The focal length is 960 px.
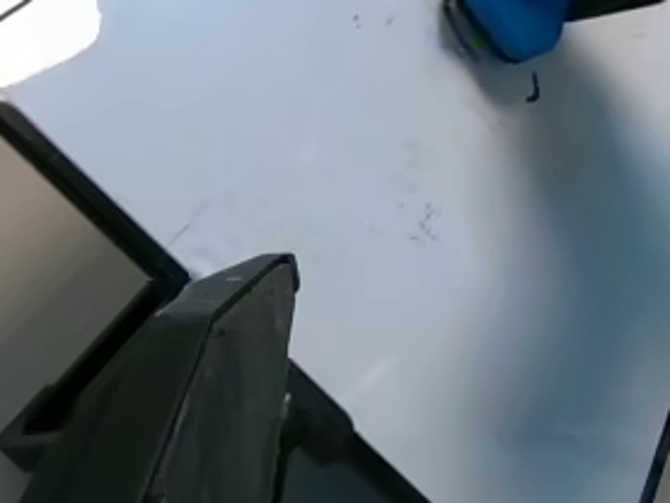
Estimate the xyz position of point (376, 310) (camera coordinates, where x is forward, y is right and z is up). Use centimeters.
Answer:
(13.5, 0.6, -0.8)

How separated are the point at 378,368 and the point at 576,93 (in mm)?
81

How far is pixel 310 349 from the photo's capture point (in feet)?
0.414

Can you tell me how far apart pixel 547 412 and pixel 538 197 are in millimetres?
39

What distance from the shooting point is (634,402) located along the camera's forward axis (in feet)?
0.531

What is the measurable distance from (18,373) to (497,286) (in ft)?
0.299

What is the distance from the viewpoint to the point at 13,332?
194 mm

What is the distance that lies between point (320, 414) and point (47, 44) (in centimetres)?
5.4

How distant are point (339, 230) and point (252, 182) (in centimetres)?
1.4

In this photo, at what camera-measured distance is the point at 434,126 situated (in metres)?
0.155

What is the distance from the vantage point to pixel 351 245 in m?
0.136

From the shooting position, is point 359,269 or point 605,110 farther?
point 605,110

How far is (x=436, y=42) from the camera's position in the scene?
0.162 meters

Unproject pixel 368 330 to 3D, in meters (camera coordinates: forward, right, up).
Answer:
(0.133, 0.005, -0.011)

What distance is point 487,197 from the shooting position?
15.7 centimetres

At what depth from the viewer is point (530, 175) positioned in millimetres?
166

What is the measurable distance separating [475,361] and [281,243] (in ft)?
0.118

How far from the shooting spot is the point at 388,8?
0.157 m

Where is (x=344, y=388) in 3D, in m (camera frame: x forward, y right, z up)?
(0.127, 0.002, -0.018)
